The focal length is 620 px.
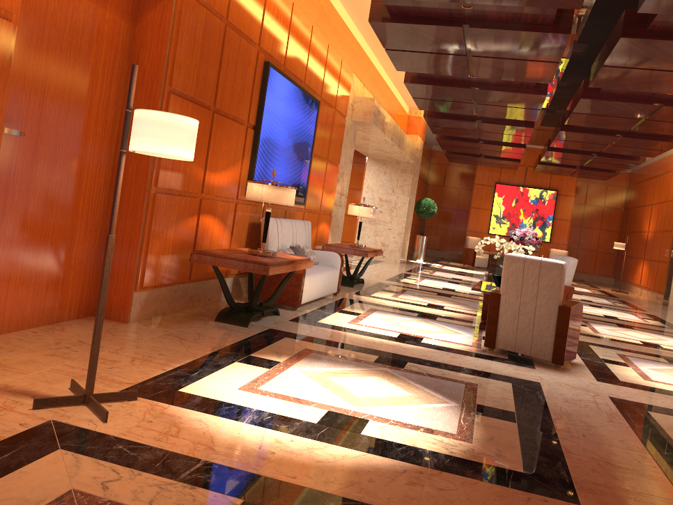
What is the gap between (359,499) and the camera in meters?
2.46

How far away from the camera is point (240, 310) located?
561cm

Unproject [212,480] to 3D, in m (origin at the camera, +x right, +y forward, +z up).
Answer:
(-0.48, 2.43, -0.88)

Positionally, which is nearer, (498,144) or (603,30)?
(603,30)

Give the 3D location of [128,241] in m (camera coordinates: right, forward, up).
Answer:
(-1.63, 4.83, 0.09)

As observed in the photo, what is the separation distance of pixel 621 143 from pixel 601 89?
155 inches

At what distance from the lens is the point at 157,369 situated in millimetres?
3769

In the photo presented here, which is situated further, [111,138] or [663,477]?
[111,138]

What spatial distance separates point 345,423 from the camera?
332cm

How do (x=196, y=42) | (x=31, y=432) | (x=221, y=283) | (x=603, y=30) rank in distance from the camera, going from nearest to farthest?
(x=31, y=432)
(x=196, y=42)
(x=221, y=283)
(x=603, y=30)

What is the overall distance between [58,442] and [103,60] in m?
3.01

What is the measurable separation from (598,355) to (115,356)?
501 centimetres

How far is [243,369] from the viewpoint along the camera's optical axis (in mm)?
4049

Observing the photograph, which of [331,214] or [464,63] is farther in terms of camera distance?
[331,214]

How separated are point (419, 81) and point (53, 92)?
656 cm

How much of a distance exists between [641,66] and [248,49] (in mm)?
4525

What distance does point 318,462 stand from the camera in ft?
9.05

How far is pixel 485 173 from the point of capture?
20.7 meters

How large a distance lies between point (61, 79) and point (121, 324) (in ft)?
6.13

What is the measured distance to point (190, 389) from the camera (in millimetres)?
3495

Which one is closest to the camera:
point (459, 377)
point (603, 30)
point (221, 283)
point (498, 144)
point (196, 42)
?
point (459, 377)

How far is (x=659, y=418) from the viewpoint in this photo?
4.40 metres

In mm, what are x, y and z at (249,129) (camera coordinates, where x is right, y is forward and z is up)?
(-907, 6391, 1289)
